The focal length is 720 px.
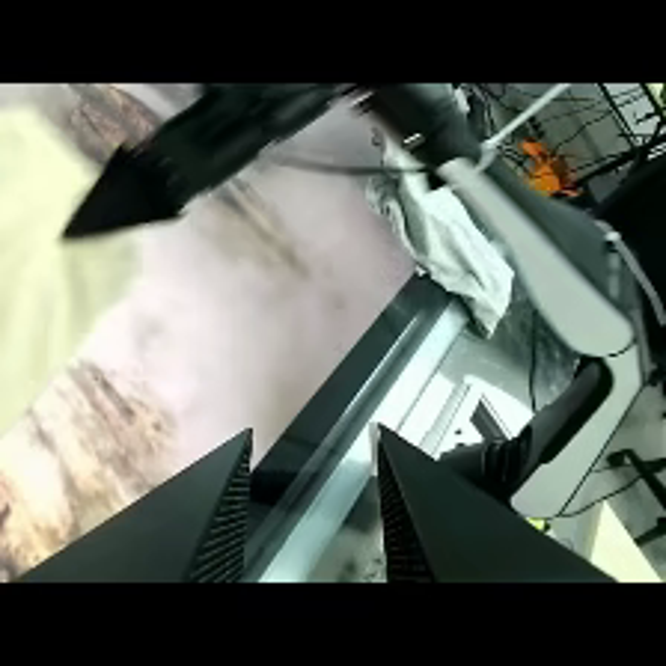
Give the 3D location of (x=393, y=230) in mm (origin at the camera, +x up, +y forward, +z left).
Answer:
(157, 985, -115)

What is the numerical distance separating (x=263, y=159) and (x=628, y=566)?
776 millimetres

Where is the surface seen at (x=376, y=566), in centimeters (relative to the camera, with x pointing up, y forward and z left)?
(-22.8, 73.0, -6.7)

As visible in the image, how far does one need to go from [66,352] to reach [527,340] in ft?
2.596

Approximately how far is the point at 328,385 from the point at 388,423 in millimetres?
98

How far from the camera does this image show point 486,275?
106.0cm

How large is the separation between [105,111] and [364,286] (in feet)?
1.228

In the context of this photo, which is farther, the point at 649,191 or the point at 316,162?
the point at 649,191

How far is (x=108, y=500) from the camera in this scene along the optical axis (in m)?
0.579

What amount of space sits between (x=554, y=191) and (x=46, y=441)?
245.0 cm

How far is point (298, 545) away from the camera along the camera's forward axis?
2.302 feet

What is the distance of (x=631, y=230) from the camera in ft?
5.373

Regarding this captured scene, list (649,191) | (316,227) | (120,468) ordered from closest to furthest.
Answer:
(120,468), (316,227), (649,191)

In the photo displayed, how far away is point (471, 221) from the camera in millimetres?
1080

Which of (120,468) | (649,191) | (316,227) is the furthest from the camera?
(649,191)

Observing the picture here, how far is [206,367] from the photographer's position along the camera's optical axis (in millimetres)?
692

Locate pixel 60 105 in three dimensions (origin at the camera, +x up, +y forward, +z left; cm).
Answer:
(22.6, 67.4, 23.5)

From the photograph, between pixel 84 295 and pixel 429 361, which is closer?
pixel 84 295

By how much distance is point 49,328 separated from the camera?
1.935 feet

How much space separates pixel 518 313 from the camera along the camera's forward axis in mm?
1167

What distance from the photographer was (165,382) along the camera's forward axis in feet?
2.142

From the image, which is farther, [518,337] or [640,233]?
[640,233]

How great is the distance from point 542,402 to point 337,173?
0.487m
